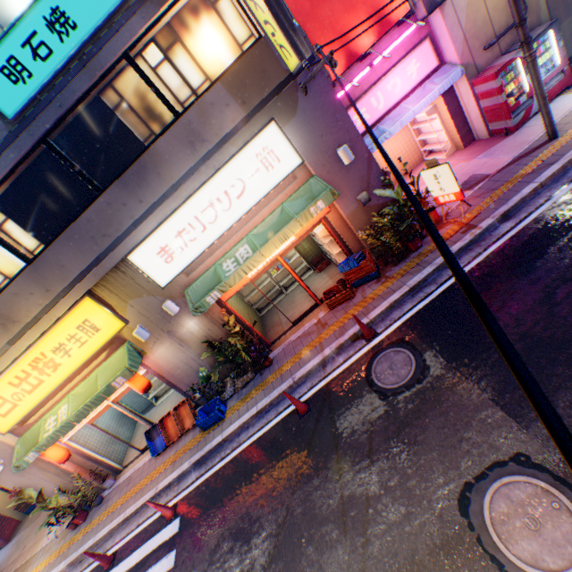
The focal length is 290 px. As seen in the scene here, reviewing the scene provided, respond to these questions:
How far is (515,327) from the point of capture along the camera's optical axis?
5.42 m

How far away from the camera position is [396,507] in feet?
15.3

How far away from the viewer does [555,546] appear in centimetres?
338

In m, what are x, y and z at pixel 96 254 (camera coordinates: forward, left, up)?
(7.68, 5.10, 0.85)

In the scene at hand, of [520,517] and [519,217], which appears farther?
[519,217]

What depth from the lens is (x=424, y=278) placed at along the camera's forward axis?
769 cm

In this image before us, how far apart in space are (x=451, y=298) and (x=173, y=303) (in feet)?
24.7

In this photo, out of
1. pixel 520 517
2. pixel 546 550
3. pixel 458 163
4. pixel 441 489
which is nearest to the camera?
pixel 546 550

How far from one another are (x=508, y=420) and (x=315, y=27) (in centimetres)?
1042

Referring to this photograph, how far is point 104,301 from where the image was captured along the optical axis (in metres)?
8.45

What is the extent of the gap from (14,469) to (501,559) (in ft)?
40.7

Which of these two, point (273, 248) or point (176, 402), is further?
point (176, 402)

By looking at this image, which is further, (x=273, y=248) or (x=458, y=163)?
(x=458, y=163)

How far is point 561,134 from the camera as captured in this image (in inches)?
316

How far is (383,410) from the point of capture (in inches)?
235

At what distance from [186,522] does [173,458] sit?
2245mm

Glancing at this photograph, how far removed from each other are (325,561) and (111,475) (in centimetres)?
962

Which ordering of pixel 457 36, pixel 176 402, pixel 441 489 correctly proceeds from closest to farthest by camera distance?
pixel 441 489
pixel 457 36
pixel 176 402

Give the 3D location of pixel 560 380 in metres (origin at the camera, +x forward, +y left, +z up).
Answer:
(4.43, -4.25, -1.46)

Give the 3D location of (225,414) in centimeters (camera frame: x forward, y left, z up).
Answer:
(912, 192, -409)

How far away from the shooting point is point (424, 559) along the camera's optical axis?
4023 mm

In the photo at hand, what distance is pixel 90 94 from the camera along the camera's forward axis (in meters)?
6.53

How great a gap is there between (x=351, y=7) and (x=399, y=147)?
563cm
